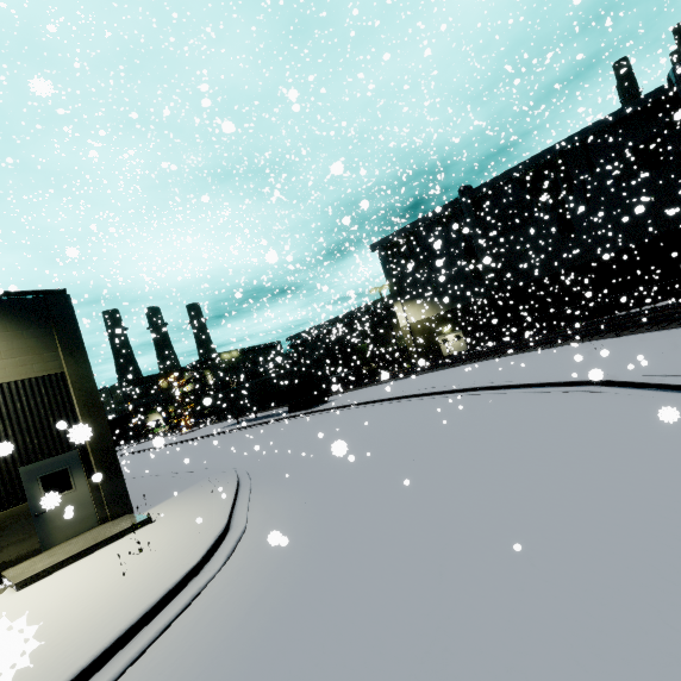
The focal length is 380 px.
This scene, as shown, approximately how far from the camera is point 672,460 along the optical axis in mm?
6091

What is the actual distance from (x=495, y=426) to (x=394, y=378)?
74.3 feet

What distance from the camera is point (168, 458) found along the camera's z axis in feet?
95.8

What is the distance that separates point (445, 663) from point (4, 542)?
40.1 feet

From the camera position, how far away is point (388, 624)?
4335 millimetres

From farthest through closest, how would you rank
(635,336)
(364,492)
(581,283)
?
(581,283), (635,336), (364,492)

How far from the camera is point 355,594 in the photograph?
16.7 feet

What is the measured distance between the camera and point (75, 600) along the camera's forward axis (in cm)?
712

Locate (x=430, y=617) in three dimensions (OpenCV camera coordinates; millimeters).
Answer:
(1033, 3190, 4259)

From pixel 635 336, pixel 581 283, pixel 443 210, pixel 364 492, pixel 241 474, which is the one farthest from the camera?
pixel 443 210

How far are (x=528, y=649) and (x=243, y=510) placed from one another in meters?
8.18

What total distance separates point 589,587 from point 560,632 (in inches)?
28.5

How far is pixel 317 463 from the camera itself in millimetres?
13059

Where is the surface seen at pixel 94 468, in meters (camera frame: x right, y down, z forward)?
(-7.81, 4.10, 11.97)

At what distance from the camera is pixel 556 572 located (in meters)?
4.37

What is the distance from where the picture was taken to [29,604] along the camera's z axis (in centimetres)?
768

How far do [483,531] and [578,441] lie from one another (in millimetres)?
3782

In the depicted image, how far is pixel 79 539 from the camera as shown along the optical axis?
10.8 m

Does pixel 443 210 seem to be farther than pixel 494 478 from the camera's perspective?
Yes

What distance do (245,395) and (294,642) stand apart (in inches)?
1294

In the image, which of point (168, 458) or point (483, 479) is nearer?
point (483, 479)

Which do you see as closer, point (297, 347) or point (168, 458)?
point (168, 458)

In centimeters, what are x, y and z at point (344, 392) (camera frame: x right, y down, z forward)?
(42, 527, 3777)
